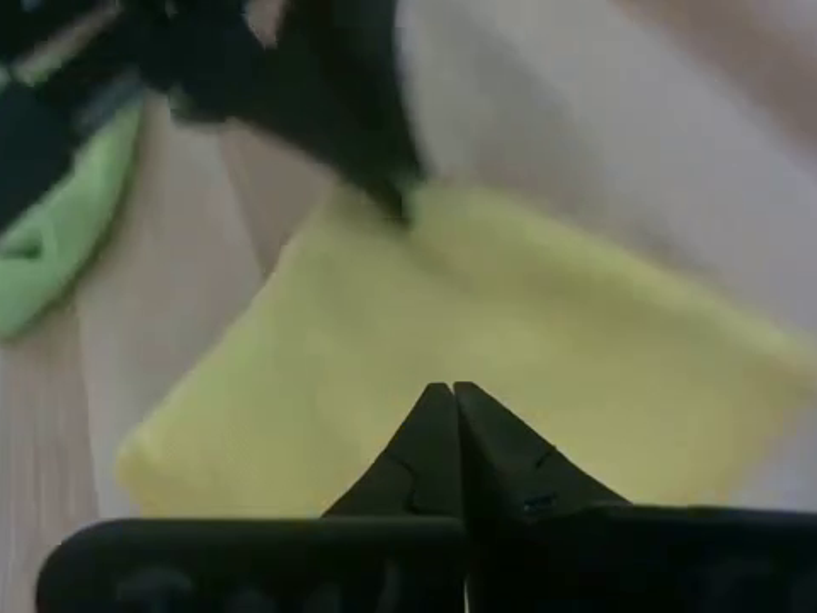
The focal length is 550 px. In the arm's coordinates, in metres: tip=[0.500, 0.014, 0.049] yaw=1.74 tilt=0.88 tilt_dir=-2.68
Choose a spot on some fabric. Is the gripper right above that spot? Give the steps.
Fabric: pixel (657, 382)
Spot straight below the gripper: (493, 461)
Offset right in the image: about 0.048 m
Offset up in the image: about 0.017 m
Image right, in the arm's axes = (cos(yaw), sin(yaw)) = (cos(1.74), sin(1.74)) = (-0.168, 0.986)
Image up, in the arm's axes = (-sin(yaw), cos(yaw)) = (-0.986, -0.168)
Move = offset right * image right + offset up * image up = 0.048 * (-0.168, 0.986) + 0.017 * (-0.986, -0.168) = (-0.025, 0.044) m
Target = tip + move = (0.500, 0.014) + (-0.025, 0.044) = (0.475, 0.058) m
Distance to move = sqrt((-0.025)^2 + 0.044^2) = 0.051 m
Lined up (within 0.02 m)? 0.051 >= 0.02, so no
